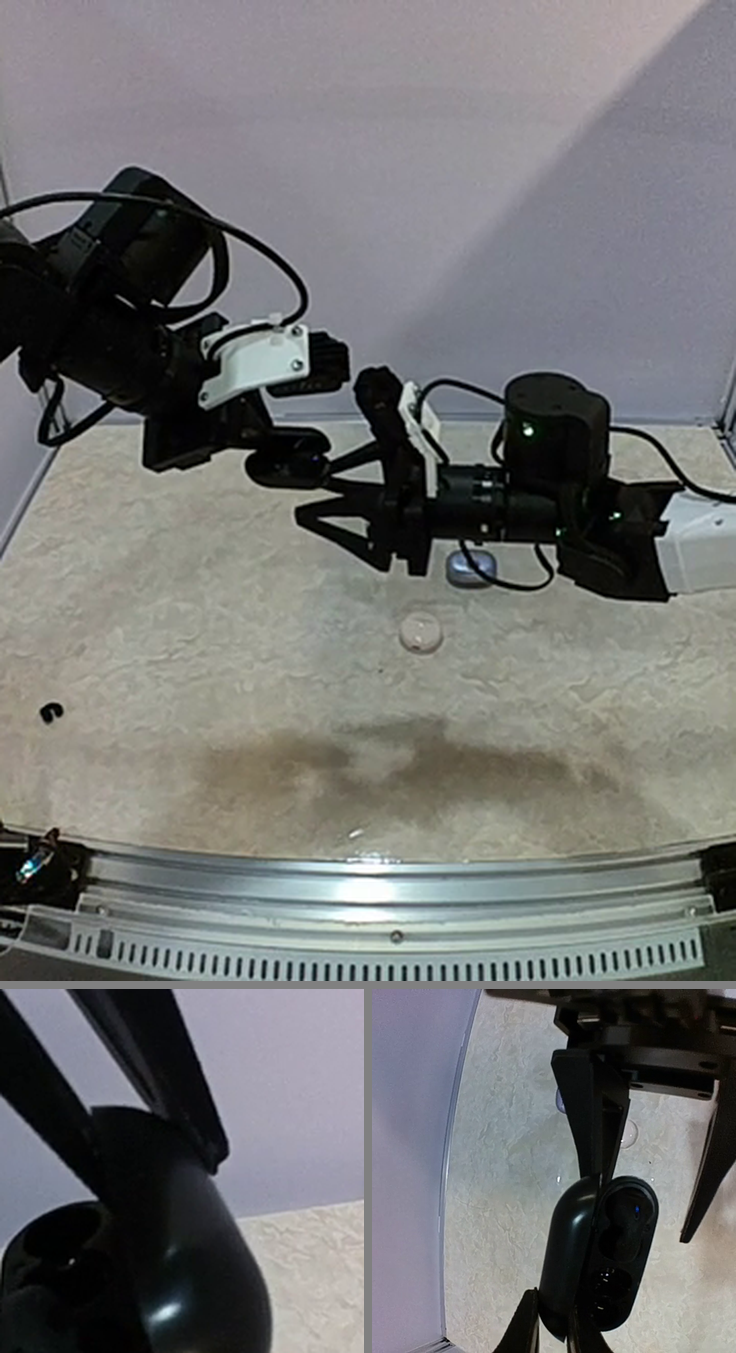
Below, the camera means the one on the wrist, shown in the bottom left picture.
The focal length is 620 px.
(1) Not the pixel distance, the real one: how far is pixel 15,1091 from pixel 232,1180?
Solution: 67.2 centimeters
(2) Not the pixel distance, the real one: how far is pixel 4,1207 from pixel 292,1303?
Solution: 33.2 centimeters
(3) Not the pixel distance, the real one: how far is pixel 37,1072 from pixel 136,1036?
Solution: 1.5 centimeters
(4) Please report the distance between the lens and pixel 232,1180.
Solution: 74.9 centimeters
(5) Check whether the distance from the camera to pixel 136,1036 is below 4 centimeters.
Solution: No
